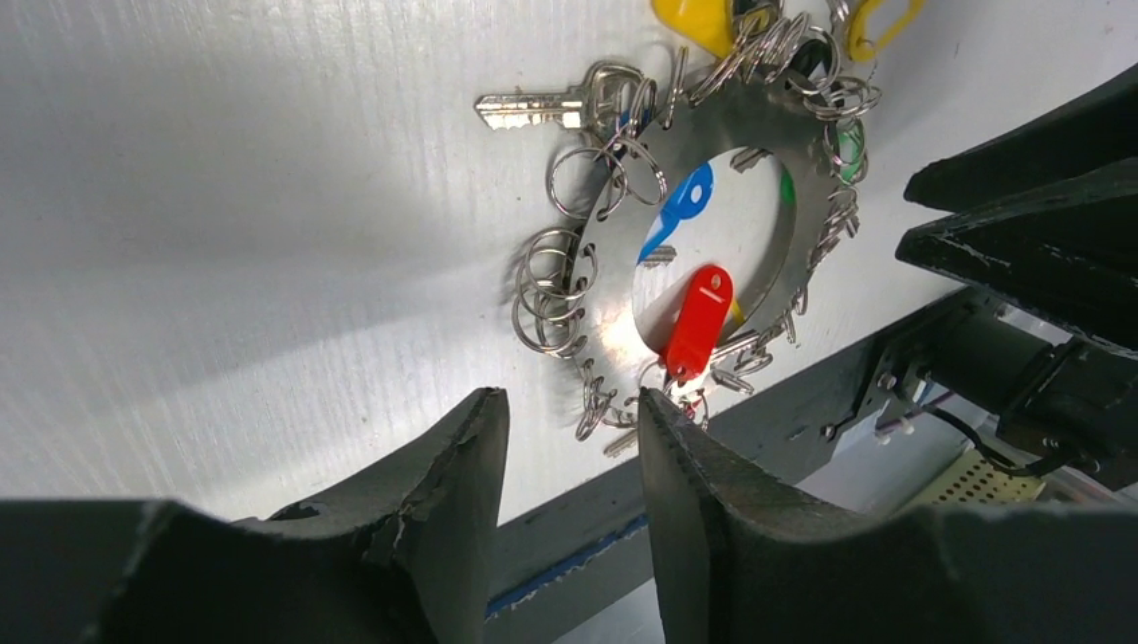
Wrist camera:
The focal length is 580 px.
The real-world length of the red tag comes to approximately 50 millimeters.
